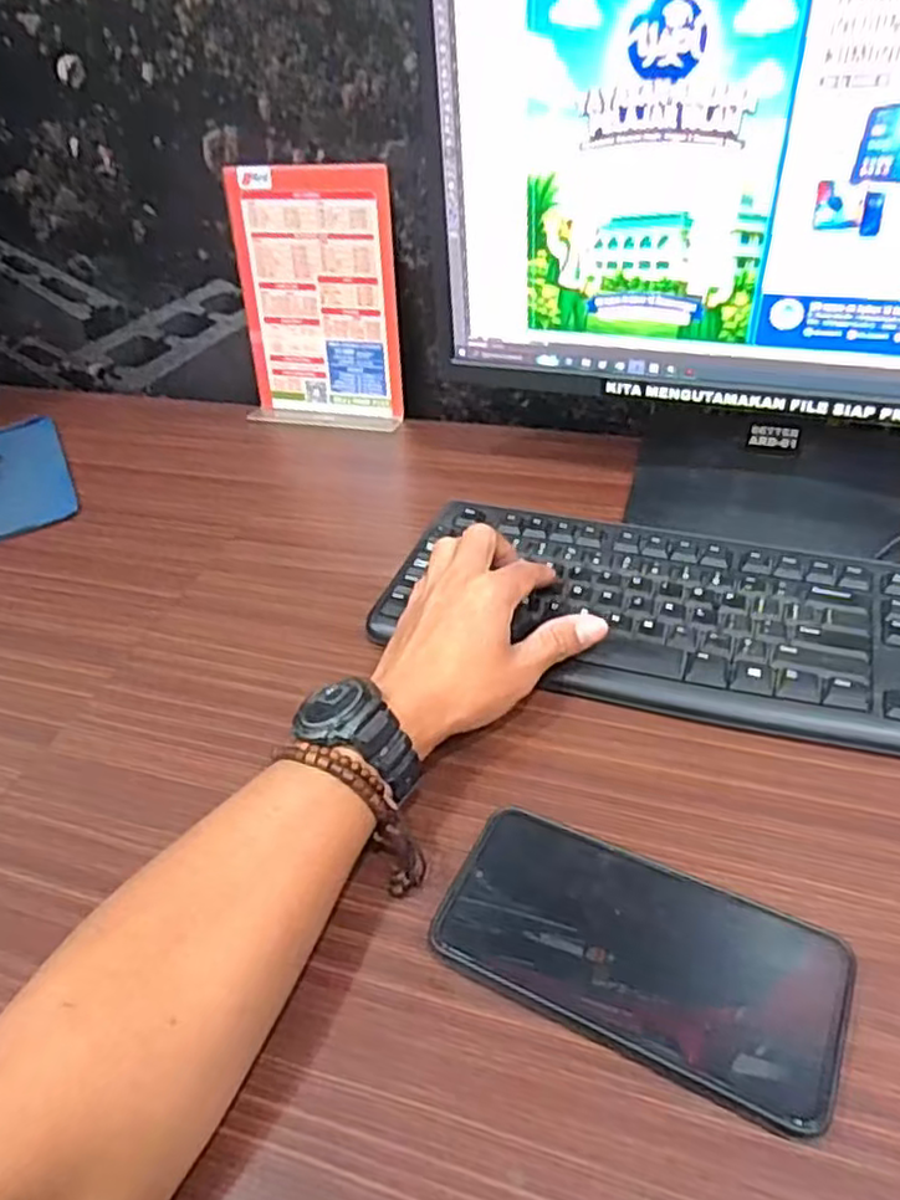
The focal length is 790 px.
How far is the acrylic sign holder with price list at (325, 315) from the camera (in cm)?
70.4
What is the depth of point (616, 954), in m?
0.324
